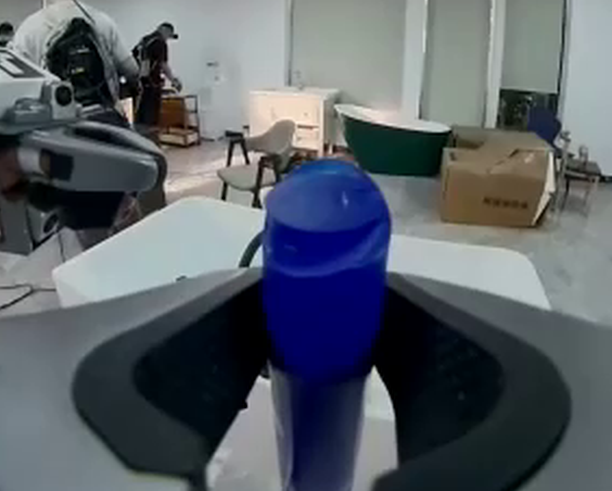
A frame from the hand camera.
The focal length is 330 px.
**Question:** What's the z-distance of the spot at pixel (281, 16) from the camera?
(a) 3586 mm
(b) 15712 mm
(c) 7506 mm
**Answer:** a

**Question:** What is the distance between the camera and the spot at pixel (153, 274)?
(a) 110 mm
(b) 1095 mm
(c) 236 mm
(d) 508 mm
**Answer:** b

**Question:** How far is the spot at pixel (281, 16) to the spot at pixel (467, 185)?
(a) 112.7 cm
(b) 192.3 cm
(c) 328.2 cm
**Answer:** c

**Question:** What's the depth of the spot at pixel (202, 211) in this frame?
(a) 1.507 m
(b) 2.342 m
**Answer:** a

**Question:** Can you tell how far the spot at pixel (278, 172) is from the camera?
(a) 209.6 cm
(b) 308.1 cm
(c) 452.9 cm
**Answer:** a

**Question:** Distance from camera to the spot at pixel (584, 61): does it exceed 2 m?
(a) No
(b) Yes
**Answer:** b

